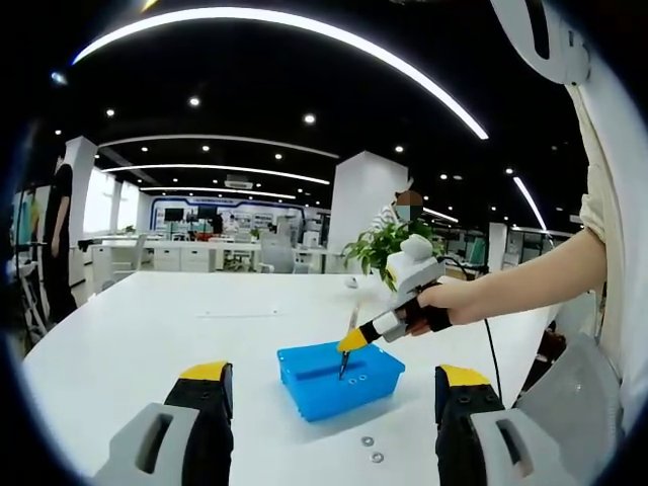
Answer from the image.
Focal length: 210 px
The spot at pixel 374,190 and the spot at pixel 171,220: which is further from the camera?
The spot at pixel 171,220.

Give me the direct distance from the spot at pixel 281,248 to the spot at pixel 486,119.
2.99m.

From the camera, how far is the spot at pixel 271,188?
4.77m.

